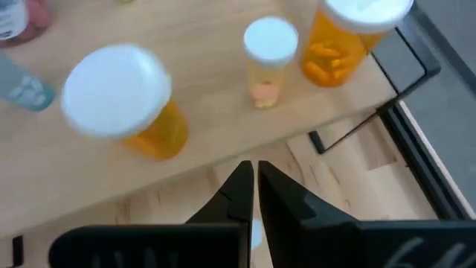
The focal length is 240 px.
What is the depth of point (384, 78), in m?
0.176
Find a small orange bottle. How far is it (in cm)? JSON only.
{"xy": [352, 22], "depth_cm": 11.6}
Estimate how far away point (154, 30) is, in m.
0.199
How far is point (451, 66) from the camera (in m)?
1.307
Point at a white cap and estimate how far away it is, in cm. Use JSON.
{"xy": [117, 85], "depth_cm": 10.6}
